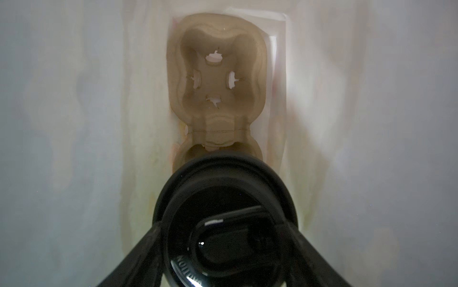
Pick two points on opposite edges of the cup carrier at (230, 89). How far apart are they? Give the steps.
Actual span ≈ 9.6 cm
Endpoints: (168, 92), (266, 88)
Span in the image = √((266 − 168)² + (92 − 88)²) = 98 px
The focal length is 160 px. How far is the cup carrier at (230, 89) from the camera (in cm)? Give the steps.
Distance = focal length × actual span / span in the image = 160 × 9.6 / 98 = 15.7 cm
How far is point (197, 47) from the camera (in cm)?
15.0
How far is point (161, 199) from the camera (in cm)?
8.3
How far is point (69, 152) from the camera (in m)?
0.174
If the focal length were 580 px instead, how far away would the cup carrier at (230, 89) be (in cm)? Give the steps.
Distance = focal length × actual span / span in the image = 580 × 9.6 / 98 = 56.8 cm
